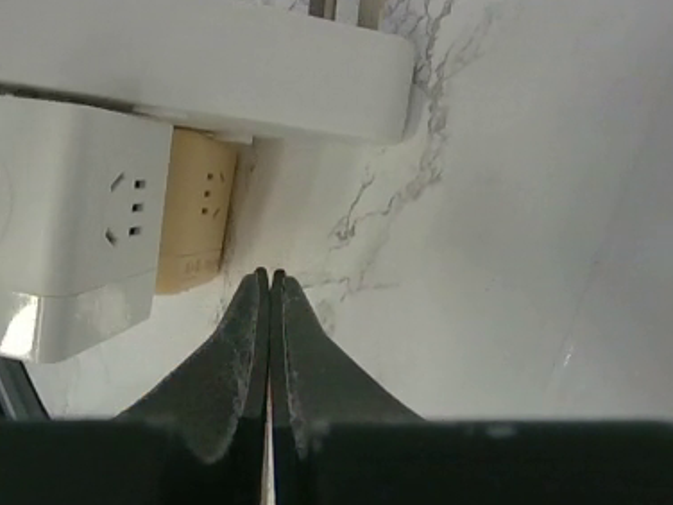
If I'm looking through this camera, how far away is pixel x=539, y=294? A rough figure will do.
18 cm.
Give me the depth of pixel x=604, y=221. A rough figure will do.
17 cm.
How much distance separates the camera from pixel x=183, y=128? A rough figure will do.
23 cm.
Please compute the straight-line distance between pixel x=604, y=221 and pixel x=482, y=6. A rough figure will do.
7 cm.
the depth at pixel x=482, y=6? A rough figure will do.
19 cm.
